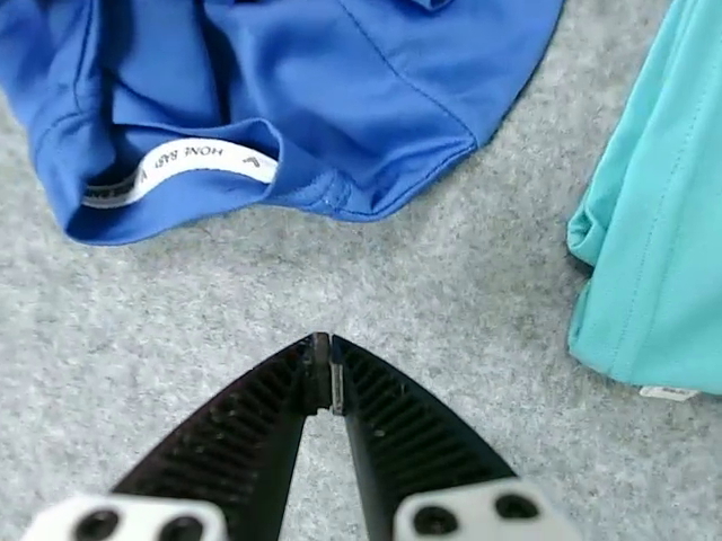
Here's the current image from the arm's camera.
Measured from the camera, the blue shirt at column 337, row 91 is 15.6 cm away.
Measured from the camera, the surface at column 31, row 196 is 19.3 cm away.
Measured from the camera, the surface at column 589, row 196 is 15.0 cm away.
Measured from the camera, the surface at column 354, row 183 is 15.0 cm away.
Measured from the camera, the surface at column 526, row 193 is 16.1 cm away.
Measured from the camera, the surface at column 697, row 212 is 13.7 cm away.
